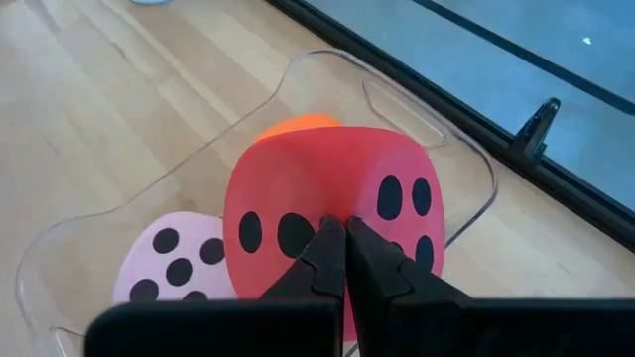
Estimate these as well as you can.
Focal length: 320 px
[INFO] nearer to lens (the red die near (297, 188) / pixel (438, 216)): red die near (297, 188)
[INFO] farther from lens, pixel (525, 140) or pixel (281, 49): pixel (281, 49)
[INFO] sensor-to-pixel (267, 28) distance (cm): 41.7
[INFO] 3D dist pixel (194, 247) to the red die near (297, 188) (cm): 13.1
